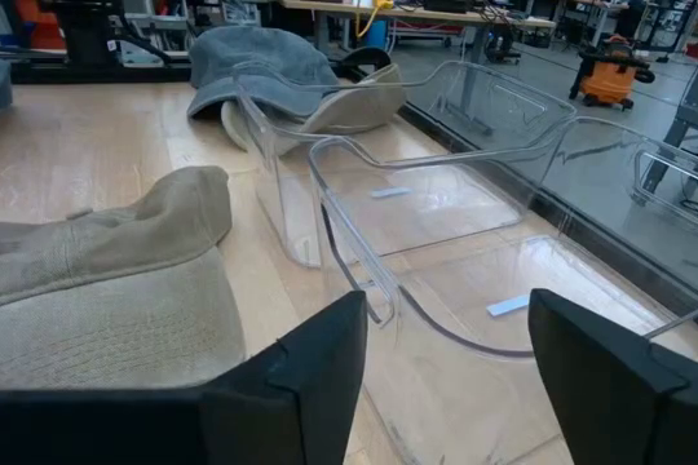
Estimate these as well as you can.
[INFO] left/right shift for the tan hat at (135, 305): 163 millimetres to the left.
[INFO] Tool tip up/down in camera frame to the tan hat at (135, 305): Down.
